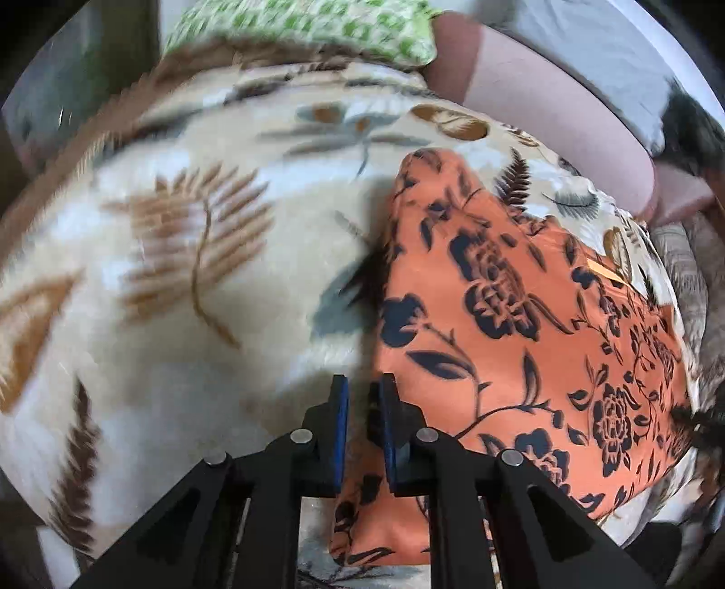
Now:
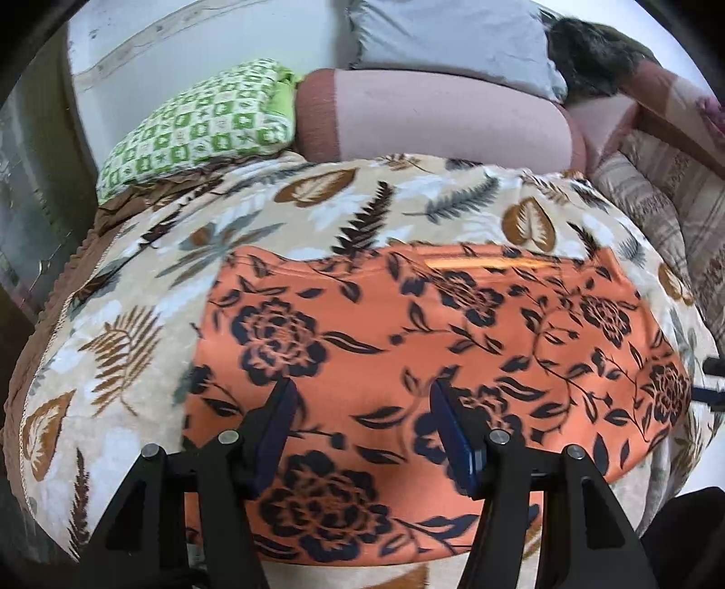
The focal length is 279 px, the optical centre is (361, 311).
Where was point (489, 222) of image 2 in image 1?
[595, 236]
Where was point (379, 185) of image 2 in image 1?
[512, 151]
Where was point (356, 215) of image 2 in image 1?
[504, 172]
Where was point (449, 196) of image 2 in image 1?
[568, 195]
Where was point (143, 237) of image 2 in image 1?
[235, 87]
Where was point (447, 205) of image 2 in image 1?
[567, 202]
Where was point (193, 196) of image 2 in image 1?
[307, 68]
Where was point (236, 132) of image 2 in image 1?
[380, 28]
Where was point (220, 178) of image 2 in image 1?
[343, 64]
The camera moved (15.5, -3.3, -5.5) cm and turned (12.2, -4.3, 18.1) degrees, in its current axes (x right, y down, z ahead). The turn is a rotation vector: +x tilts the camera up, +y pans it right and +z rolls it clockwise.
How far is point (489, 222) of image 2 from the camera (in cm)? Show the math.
Match in image 1: (595, 236)
Lens distortion: too large to triangulate
Estimated depth ~ 36.2 cm
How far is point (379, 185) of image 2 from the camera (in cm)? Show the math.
Match in image 1: (512, 151)
Lens distortion: too large to triangulate
Estimated depth ~ 42.7 cm
